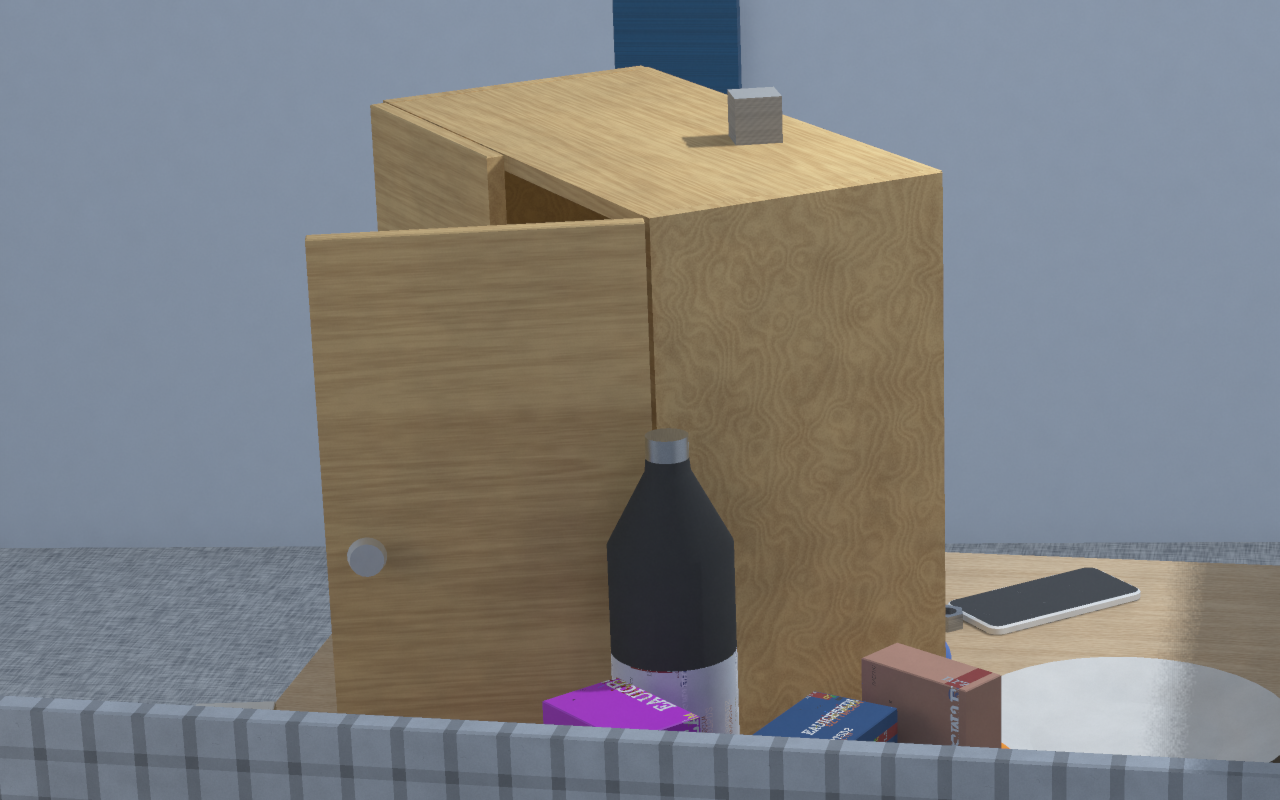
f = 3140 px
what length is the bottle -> 0.6 ft
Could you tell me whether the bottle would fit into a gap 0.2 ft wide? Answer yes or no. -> no
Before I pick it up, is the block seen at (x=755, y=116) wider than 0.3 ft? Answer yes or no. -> no
